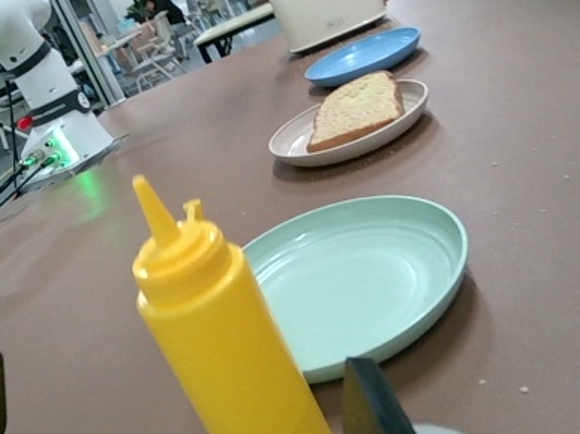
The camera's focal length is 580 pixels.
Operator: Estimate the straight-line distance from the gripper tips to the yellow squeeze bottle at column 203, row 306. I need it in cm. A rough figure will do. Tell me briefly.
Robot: Around 5 cm to the yellow squeeze bottle.
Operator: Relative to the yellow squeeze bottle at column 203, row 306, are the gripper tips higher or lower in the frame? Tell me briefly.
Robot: In the frame, the gripper tips appear lower than the yellow squeeze bottle at column 203, row 306.
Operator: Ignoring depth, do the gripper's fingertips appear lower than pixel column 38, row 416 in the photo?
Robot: No.
